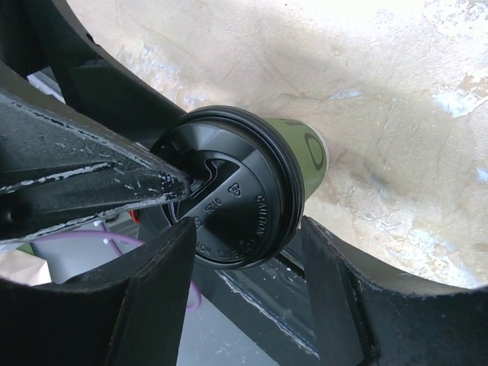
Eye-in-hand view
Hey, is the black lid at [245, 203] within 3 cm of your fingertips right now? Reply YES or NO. YES
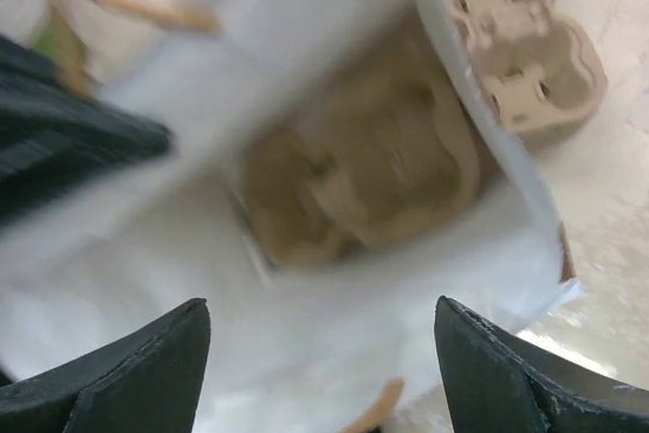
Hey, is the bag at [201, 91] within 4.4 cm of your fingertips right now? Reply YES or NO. NO
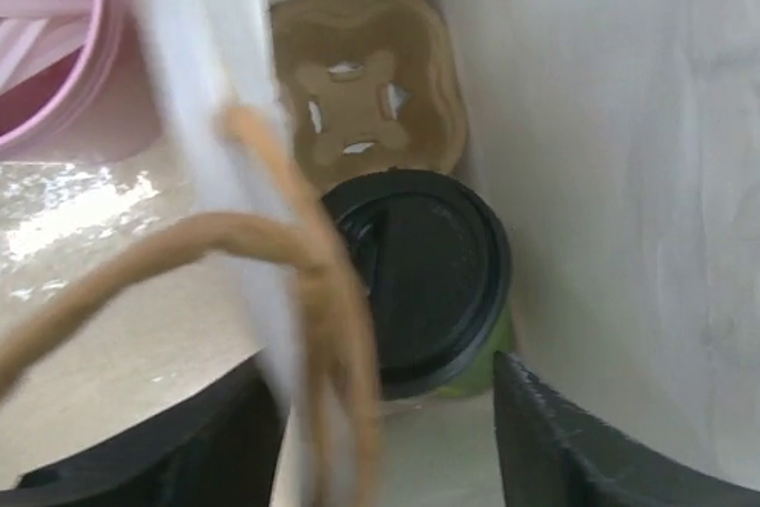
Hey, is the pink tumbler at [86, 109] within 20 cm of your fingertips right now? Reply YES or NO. YES
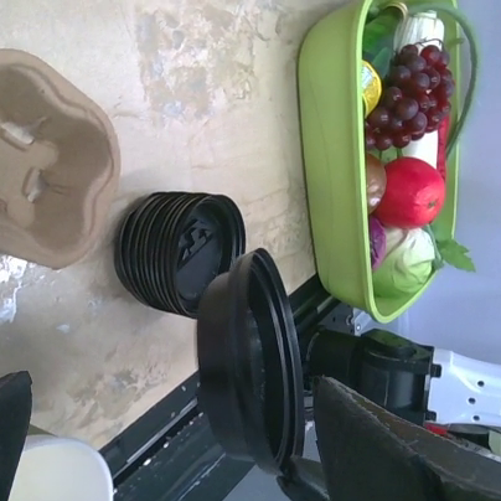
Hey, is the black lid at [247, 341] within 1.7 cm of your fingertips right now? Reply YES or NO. NO
